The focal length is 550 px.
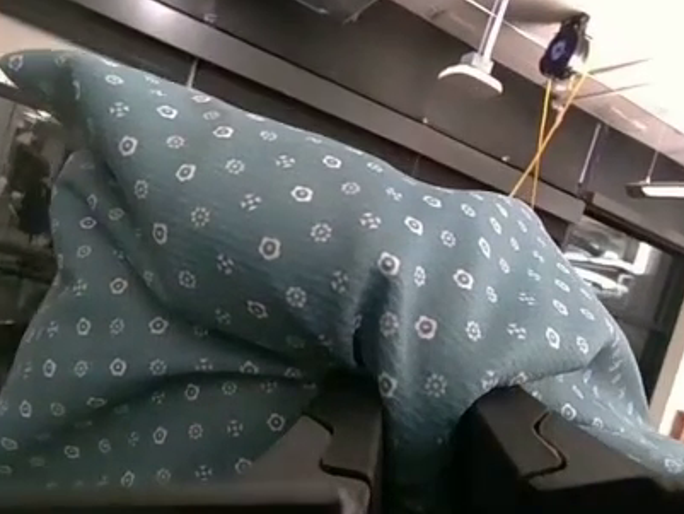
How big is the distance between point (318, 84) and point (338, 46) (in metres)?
0.246

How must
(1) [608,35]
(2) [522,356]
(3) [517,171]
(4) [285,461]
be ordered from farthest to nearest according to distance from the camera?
(3) [517,171], (1) [608,35], (2) [522,356], (4) [285,461]

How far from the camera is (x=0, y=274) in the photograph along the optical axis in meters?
2.920

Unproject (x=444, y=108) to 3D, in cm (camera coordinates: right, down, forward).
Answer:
(63.5, -91.5, 341.0)

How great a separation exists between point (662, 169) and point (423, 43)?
2027mm

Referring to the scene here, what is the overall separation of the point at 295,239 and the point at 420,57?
3.491 meters

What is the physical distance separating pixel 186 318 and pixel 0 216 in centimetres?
331.3

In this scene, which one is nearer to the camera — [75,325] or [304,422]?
[304,422]

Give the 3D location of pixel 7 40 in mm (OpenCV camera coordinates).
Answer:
(-1679, -1088, 2837)

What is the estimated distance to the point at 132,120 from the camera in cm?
9.9

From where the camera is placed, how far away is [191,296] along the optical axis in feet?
0.307

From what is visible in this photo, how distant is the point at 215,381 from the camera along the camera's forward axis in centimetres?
9.6

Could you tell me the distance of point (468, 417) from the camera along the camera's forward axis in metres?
0.076

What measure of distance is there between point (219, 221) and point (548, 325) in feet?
0.184

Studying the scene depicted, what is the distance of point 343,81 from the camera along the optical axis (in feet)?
10.562

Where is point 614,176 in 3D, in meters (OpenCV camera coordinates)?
(1.911, -0.561, 3.797)

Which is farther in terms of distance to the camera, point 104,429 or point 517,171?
point 517,171

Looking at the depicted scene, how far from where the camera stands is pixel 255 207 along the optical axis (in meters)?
0.091

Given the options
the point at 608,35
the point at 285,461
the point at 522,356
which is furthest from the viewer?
the point at 608,35

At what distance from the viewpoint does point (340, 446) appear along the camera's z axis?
0.210 ft

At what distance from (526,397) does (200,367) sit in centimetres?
5.3

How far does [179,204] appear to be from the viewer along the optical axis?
0.303ft
